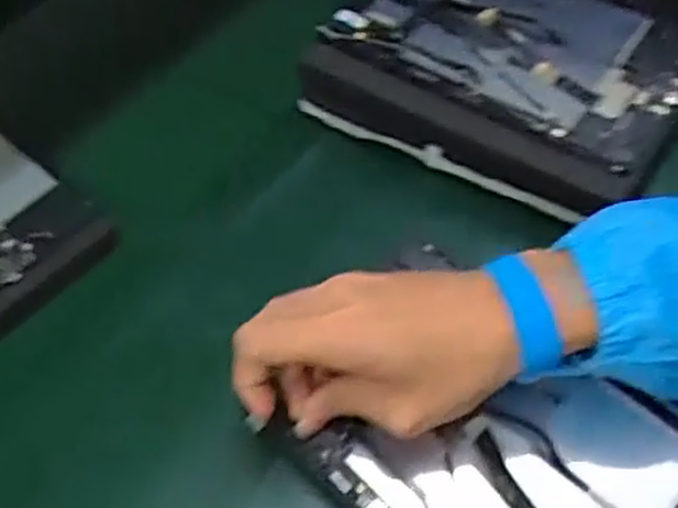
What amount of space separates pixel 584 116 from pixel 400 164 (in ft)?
0.417

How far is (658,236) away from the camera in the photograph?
1.236ft

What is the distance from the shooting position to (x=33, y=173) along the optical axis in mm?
540

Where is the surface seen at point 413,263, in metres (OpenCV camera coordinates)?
(0.047, 0.006, 0.487)

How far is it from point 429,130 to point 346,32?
0.329ft

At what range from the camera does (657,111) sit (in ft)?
1.679

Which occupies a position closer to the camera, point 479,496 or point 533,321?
point 533,321

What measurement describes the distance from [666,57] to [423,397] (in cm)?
32.1

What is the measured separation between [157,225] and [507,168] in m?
0.237

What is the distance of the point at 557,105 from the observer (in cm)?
51.7

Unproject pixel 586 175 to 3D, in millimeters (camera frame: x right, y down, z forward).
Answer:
(156, -50, 495)

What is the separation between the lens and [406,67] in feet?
1.782

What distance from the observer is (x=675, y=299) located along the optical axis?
0.371 meters

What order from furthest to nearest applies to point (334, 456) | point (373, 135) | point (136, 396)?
point (373, 135), point (136, 396), point (334, 456)

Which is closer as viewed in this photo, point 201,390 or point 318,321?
point 318,321

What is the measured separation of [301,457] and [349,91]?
0.260 meters

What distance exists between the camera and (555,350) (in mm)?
376

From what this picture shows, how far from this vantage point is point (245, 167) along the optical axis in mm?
676

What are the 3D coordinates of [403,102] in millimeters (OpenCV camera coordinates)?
(45, -106, 532)

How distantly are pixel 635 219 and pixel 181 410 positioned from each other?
27.0 cm

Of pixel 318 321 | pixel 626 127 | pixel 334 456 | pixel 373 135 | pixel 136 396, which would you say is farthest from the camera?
pixel 373 135

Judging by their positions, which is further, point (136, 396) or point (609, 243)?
point (136, 396)

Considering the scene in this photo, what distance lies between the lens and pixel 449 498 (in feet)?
1.426
